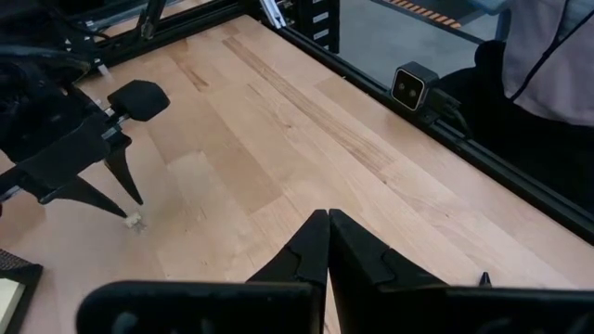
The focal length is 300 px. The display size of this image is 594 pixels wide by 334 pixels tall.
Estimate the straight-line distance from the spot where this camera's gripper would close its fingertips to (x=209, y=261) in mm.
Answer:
214

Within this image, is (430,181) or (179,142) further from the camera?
(179,142)

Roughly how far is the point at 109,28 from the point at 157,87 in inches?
19.50

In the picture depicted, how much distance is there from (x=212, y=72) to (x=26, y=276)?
1.167ft

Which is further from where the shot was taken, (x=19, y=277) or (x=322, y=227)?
(x=19, y=277)

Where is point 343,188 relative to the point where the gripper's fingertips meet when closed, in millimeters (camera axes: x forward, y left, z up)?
(217, -38, -1)

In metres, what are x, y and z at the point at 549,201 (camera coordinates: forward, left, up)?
(0.288, -0.243, -0.031)

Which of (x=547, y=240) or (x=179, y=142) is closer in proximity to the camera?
(x=547, y=240)

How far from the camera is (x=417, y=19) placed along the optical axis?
219.6 centimetres

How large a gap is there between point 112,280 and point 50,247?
0.093 meters

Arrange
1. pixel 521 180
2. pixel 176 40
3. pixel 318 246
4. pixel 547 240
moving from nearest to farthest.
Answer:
pixel 318 246
pixel 547 240
pixel 521 180
pixel 176 40

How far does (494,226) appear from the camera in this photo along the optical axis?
0.282 m

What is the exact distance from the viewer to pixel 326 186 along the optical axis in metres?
0.330

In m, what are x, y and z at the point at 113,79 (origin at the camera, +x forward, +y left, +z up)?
(0.511, 0.319, 0.156)

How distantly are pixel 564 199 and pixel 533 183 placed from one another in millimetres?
29

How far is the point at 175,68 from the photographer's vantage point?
515 millimetres

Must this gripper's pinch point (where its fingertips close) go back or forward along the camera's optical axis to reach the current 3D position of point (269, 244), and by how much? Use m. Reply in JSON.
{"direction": "forward", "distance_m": 0.184}

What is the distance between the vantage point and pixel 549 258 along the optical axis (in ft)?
0.852

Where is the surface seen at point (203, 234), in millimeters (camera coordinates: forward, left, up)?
(307, 98, -66)

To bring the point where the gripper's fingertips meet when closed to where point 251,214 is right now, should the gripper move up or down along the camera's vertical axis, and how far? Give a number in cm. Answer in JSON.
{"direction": "down", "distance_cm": 2.8}

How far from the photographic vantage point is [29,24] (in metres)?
0.455

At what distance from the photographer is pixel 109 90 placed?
1.605ft

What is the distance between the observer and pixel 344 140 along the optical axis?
372 millimetres

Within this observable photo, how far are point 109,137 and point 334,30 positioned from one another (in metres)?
0.652

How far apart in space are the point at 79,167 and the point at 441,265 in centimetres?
30.3

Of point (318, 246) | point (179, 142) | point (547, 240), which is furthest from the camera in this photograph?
point (179, 142)

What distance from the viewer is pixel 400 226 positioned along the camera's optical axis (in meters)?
0.292
